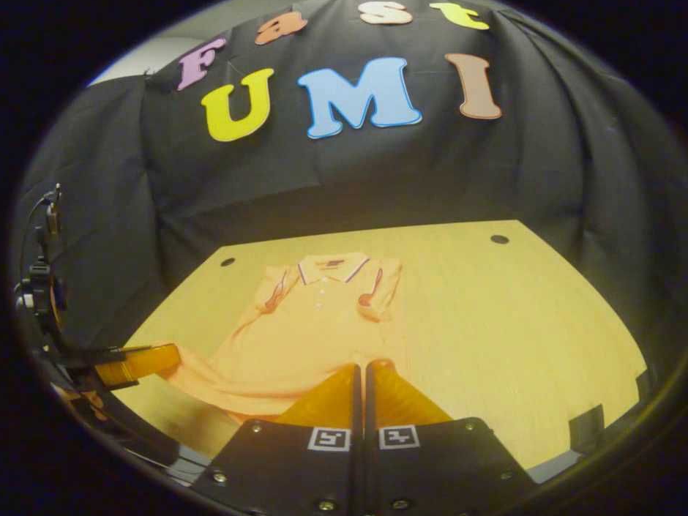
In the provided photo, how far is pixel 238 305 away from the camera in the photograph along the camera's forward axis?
476 millimetres

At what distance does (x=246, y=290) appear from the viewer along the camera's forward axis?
20.69 inches

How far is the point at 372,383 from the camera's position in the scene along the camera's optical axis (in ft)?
0.368

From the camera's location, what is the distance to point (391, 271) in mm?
472

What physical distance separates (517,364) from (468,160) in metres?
0.640

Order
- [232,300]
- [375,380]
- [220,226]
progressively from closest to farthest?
[375,380] → [232,300] → [220,226]

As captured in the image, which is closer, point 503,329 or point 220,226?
point 503,329

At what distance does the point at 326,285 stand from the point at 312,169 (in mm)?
434

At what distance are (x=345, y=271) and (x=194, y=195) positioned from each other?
75.9cm

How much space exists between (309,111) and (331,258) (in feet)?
1.735

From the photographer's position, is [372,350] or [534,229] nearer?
[372,350]

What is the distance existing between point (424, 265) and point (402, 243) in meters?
0.132

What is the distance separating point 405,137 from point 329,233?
0.425 m

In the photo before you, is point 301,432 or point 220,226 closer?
point 301,432

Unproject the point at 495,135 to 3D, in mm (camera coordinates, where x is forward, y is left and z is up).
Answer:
(514, -456, 439)

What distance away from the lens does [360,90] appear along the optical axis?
1.743 ft

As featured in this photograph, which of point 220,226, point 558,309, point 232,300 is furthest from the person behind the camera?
point 220,226

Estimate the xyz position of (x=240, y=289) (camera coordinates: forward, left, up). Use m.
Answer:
(0.537, 0.259, -0.087)

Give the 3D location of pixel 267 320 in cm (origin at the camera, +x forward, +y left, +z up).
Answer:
(41.3, 14.7, -13.2)

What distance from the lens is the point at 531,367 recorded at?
0.212 metres

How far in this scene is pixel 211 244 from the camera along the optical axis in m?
0.893

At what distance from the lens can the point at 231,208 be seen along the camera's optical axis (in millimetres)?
798

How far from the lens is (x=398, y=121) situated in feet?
1.857
